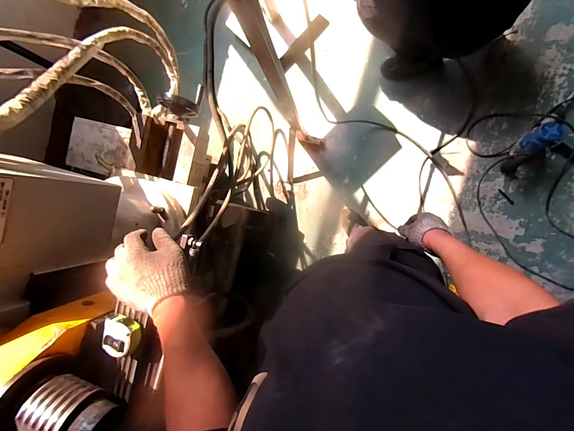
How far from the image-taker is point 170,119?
0.976 meters

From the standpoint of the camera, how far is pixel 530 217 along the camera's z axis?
4.158 ft

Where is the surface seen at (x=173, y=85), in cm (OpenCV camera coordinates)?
(-50.0, -57.3, 118.4)

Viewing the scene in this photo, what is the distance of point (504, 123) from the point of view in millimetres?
1288

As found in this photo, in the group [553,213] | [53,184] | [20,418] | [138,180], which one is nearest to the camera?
[20,418]

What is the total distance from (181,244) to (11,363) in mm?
279

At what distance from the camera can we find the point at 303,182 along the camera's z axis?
145.0cm

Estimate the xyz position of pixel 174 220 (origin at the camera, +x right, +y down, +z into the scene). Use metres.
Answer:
(-0.366, 0.015, 0.874)

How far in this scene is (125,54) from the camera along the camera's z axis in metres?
1.127

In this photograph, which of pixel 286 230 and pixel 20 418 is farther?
pixel 286 230

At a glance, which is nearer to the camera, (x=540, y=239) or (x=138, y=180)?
(x=138, y=180)

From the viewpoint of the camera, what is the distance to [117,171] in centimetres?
97.5

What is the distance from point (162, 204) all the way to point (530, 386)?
90.4cm

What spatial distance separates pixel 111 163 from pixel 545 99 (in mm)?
2002

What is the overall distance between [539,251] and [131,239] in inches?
65.66

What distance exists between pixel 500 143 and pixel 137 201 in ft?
5.183

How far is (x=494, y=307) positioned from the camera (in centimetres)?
37.9

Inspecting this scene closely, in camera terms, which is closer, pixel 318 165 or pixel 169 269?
pixel 169 269

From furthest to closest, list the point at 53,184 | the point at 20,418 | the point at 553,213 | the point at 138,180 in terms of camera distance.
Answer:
the point at 553,213
the point at 138,180
the point at 53,184
the point at 20,418

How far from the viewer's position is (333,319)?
31.3 cm

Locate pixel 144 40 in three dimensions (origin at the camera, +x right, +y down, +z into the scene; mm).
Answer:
(-551, -680, 1041)

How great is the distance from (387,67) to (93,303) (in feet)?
5.014

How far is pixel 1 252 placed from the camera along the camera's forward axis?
0.445m
